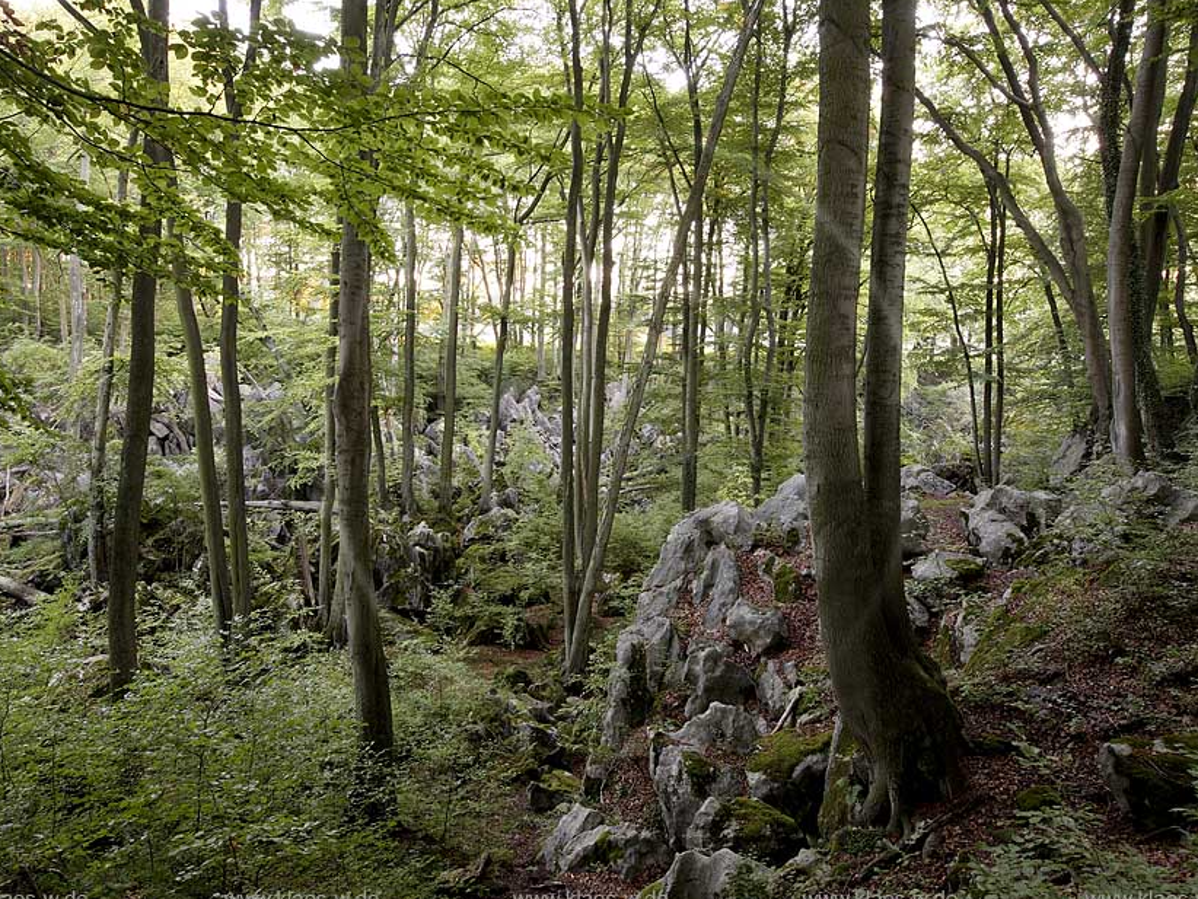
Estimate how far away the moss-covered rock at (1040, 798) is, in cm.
375.8
